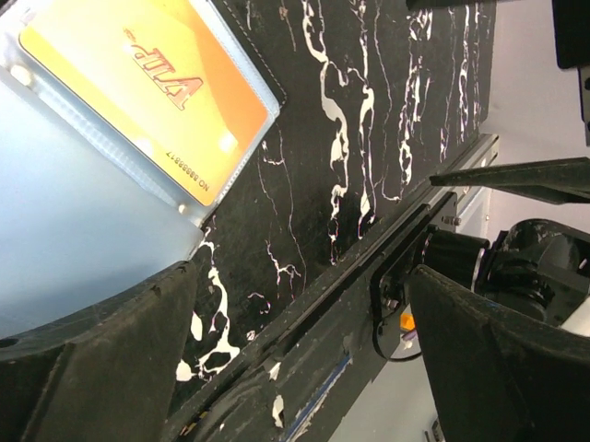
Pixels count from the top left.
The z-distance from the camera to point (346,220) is 28.9 centimeters.
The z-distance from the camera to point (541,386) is 6.5 centimeters.
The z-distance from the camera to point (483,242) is 37.2 centimeters.
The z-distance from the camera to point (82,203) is 13.1 centimeters.
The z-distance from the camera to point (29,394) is 6.2 centimeters.
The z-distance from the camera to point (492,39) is 49.9 centimeters.
